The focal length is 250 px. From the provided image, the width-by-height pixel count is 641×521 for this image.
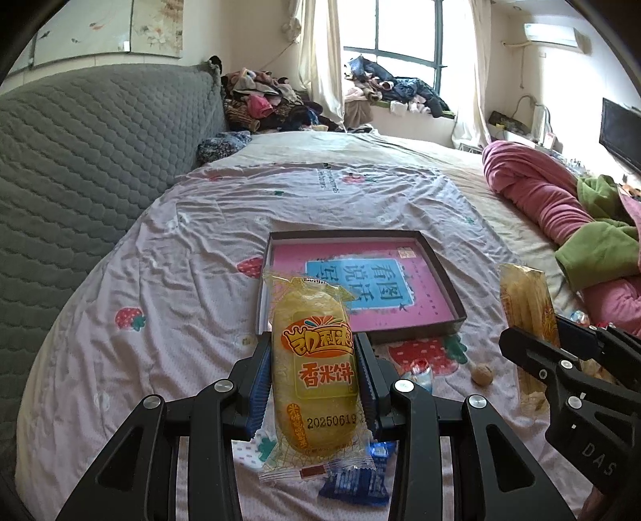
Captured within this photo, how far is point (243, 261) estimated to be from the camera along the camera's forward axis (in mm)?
441

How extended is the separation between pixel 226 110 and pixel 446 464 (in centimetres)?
189.5

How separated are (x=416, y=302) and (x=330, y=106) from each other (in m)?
2.228

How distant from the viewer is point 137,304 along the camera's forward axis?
34.4 cm

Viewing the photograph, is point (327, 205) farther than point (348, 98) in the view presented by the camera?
No

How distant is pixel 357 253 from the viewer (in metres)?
0.456

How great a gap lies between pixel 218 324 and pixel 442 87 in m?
3.735

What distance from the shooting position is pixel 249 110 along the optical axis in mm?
1356

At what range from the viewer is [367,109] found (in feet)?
7.031

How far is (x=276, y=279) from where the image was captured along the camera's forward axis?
0.136m

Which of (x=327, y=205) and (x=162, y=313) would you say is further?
(x=327, y=205)

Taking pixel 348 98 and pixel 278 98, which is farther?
pixel 348 98

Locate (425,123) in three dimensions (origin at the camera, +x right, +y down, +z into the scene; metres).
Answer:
(1.233, -1.723, 2.235)

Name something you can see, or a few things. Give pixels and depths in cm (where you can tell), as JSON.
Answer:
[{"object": "bed", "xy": [160, 249], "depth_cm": 45.9}, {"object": "walnut", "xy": [482, 376], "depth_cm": 24.9}, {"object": "blue wrapper", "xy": [353, 485], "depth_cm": 16.9}, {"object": "small foil-wrapped sweet", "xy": [419, 371], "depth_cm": 23.4}, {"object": "shallow dark box", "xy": [437, 267], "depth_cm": 40.4}, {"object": "grey quilted headboard", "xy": [80, 160]}]

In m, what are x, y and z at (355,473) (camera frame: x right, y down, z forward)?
(0.037, 0.189, 0.178)

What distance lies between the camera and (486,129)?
1847 millimetres

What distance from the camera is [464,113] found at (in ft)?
6.597

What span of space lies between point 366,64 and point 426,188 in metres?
2.598
